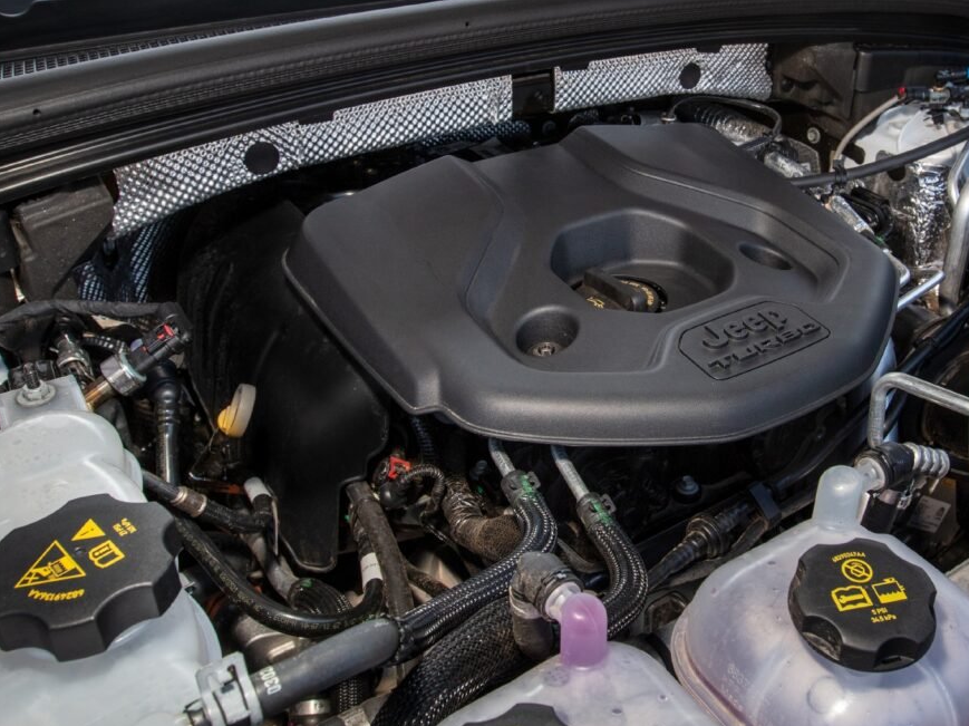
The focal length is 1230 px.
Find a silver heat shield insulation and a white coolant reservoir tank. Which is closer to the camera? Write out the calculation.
Silver heat shield insulation: at (418, 126), depth ≈ 98.7 cm
White coolant reservoir tank: at (844, 668), depth ≈ 64.4 cm
Compare the depths: 64.4 < 98.7
Closer to the camera: white coolant reservoir tank
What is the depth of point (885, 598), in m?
0.64
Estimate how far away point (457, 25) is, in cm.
96.9
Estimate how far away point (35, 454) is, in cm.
70.9
